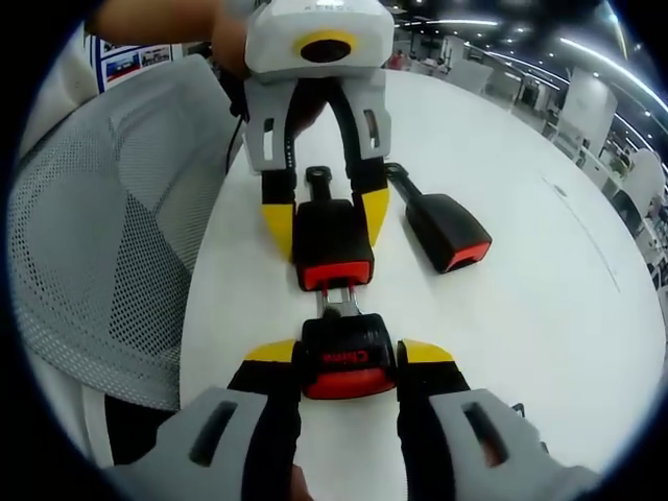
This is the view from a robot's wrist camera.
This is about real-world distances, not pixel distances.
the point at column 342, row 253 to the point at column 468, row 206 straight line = 19.0 cm
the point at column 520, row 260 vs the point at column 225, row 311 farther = the point at column 520, row 260
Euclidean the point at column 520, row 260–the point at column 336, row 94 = 24.8 cm
